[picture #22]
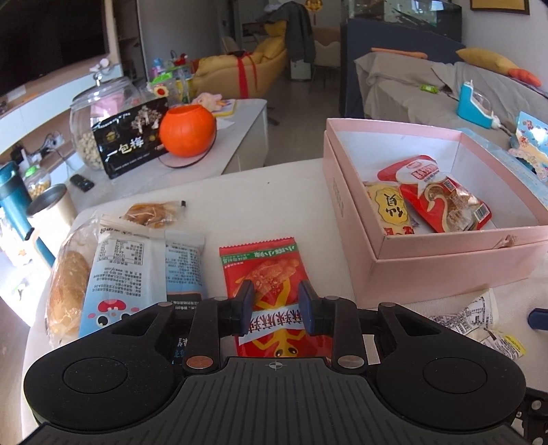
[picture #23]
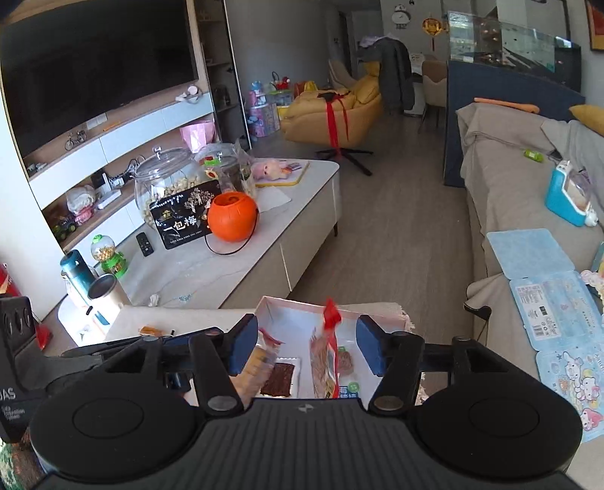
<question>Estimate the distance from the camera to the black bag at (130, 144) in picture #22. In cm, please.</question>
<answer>Around 59.2 centimetres.</answer>
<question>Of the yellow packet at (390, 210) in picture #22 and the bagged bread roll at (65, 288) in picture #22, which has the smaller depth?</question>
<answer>The bagged bread roll.</answer>
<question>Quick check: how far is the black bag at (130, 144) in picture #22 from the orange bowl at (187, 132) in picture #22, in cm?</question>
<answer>Around 18.5 centimetres.</answer>
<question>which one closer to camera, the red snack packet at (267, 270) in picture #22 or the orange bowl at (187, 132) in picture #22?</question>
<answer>The red snack packet.</answer>
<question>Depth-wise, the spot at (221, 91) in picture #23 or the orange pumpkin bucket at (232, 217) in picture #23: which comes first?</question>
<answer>The orange pumpkin bucket at (232, 217) in picture #23.</answer>
